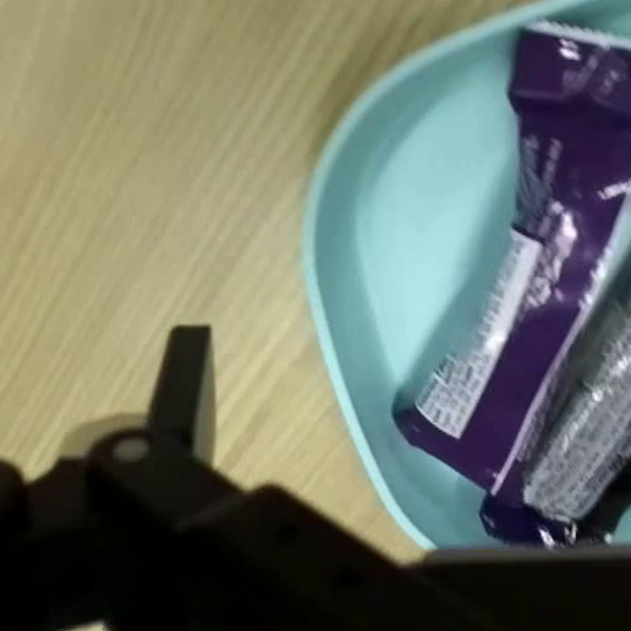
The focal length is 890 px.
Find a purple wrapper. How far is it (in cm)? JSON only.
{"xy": [597, 129], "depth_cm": 23.8}
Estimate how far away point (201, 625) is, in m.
0.095
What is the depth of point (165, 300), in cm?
29.8
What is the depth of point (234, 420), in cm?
31.3
